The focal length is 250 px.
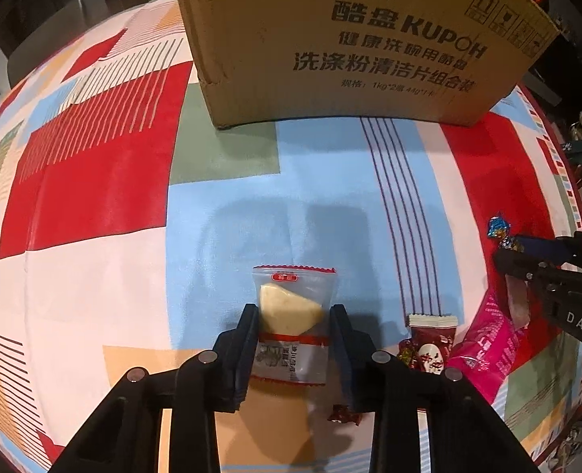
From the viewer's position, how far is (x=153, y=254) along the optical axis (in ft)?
0.433

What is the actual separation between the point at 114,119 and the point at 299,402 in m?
0.262

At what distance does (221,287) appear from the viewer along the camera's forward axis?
13.0 cm

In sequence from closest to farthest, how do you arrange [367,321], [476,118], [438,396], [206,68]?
[438,396] < [206,68] < [367,321] < [476,118]

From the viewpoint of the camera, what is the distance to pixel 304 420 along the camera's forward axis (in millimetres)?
111

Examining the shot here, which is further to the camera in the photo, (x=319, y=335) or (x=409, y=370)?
(x=319, y=335)

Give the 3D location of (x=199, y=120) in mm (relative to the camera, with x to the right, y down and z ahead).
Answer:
(-68, -87, 160)

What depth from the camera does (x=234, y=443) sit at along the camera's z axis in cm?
10.4

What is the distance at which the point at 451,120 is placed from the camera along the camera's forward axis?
0.167 m

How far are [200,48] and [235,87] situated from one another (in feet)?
0.116

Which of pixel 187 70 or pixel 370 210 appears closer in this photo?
pixel 370 210

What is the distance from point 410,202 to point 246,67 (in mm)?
130

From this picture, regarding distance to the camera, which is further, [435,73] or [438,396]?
[435,73]

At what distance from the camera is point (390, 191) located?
0.496 ft

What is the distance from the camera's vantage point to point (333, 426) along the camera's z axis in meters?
0.110

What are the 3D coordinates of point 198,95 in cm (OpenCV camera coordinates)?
(-7.5, -11.6, 16.8)

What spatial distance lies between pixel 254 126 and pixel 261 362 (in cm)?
14.8

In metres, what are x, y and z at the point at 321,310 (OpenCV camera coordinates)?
(0.015, 0.037, 0.120)

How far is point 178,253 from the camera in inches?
5.24

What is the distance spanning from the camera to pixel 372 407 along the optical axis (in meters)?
0.063

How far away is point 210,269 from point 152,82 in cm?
19.3

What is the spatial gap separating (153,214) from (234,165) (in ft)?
0.199

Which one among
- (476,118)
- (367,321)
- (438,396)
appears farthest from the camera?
(476,118)
